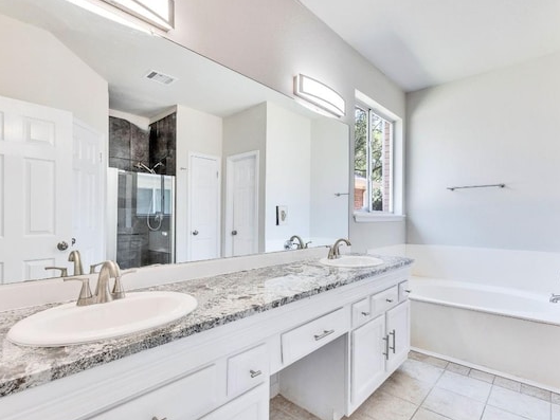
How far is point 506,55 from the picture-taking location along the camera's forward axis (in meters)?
2.64

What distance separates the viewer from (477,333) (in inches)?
84.2

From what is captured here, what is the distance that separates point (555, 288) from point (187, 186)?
310cm

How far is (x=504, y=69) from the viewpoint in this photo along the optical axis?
2.83 metres

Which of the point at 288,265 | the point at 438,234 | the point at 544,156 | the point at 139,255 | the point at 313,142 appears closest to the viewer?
the point at 139,255

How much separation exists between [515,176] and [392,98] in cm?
137

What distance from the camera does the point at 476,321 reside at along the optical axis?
2143 millimetres

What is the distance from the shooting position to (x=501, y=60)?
273 cm

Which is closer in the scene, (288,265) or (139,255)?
(139,255)

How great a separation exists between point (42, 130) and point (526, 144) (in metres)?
3.47

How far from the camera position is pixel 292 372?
177 centimetres

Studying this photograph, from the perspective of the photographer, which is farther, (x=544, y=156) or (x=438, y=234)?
(x=438, y=234)

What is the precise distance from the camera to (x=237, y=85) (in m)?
1.67

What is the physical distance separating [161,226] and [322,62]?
1.70m

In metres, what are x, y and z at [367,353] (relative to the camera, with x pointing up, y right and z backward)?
(-0.78, 0.47, -1.60)

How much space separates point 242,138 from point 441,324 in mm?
2028

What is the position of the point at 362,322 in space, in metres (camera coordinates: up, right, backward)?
(-0.59, 0.43, -1.55)

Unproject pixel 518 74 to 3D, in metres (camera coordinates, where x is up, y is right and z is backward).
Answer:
(1.24, 2.19, -2.76)

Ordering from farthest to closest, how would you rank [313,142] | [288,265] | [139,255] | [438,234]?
[438,234]
[313,142]
[288,265]
[139,255]

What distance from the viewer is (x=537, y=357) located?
1919mm

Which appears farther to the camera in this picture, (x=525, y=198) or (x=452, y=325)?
(x=525, y=198)

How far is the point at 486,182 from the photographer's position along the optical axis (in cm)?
291

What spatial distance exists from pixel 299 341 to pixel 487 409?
4.47ft
